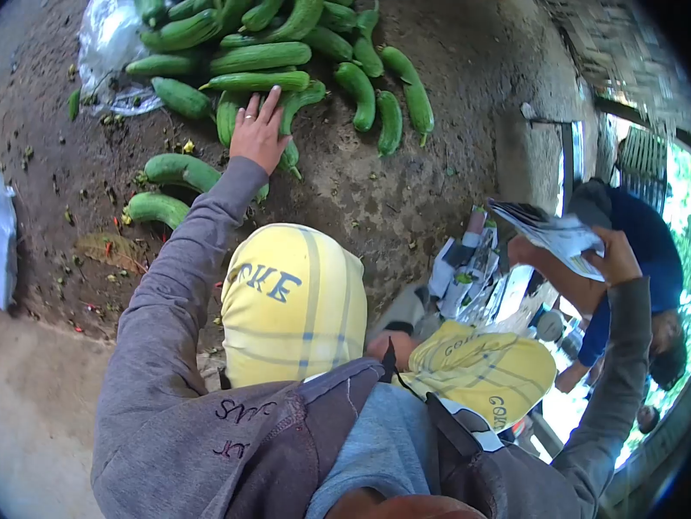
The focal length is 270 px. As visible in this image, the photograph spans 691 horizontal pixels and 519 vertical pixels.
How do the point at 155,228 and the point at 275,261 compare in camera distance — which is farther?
the point at 155,228

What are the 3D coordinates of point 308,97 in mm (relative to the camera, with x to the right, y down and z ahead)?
(-63, -296, 416)

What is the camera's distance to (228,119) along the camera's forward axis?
371 millimetres

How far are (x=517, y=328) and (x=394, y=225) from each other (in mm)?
1208

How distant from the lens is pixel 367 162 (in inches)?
21.81

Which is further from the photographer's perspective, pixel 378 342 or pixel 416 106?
pixel 378 342

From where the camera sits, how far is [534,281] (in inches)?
42.53

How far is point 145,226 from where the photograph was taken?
432 millimetres

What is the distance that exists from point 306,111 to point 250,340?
1.459 ft

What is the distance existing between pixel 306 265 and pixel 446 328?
18.98 inches

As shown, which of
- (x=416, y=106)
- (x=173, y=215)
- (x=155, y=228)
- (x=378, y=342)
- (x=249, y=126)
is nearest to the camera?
(x=249, y=126)

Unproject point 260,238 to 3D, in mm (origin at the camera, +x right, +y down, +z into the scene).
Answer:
(-74, -18, 221)

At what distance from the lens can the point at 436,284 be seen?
2.432 ft

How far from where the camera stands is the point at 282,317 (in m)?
0.20

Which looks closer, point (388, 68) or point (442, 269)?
point (388, 68)

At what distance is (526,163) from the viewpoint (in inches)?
30.29

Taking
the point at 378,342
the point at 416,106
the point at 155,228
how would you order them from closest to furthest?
the point at 155,228
the point at 416,106
the point at 378,342

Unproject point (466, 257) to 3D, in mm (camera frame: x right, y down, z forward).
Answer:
(373, -5, 759)

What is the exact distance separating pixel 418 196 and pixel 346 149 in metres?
0.22

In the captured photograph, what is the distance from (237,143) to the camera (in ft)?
1.17

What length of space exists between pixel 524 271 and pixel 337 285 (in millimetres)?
1144

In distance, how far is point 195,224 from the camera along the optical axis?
0.30 meters

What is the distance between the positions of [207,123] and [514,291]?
1.27m
